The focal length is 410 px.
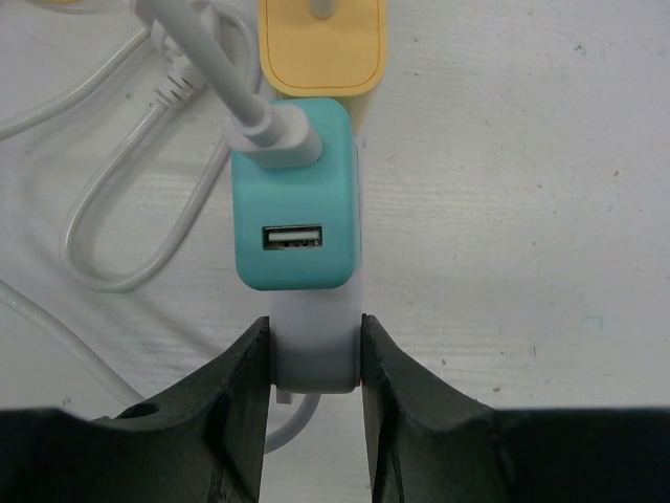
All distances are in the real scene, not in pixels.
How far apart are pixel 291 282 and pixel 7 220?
0.18m

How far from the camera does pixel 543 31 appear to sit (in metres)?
0.22

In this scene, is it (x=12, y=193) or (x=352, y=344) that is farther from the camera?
(x=12, y=193)

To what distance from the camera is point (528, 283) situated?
217mm

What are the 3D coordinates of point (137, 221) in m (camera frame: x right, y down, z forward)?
(-0.102, -0.017, 0.202)

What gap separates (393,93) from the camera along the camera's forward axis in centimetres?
21.1

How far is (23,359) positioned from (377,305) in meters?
0.18

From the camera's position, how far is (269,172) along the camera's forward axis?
10.2 cm

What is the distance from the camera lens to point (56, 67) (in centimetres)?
19.9

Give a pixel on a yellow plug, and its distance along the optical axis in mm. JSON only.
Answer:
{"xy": [322, 47], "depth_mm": 113}

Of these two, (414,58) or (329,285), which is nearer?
(329,285)

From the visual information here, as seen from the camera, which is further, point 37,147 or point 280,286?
point 37,147

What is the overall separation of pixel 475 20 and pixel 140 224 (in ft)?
0.67

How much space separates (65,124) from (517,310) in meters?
0.25

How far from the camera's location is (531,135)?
0.710 ft

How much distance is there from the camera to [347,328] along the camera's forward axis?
130mm

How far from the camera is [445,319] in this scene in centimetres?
21.3

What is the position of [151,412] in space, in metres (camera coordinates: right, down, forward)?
(-0.034, 0.028, 0.073)

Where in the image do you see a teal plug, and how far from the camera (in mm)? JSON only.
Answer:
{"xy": [296, 199], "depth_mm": 103}
